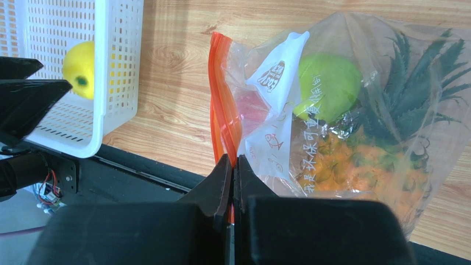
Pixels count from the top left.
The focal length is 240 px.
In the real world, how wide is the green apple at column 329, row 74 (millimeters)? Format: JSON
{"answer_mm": 59}
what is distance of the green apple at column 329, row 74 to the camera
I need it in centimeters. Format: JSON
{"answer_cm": 24.7}
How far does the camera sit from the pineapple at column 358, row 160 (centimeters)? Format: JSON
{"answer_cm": 24.8}
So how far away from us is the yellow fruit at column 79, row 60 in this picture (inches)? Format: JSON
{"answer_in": 12.0}
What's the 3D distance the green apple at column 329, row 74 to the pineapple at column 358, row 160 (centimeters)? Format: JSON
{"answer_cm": 9.6}
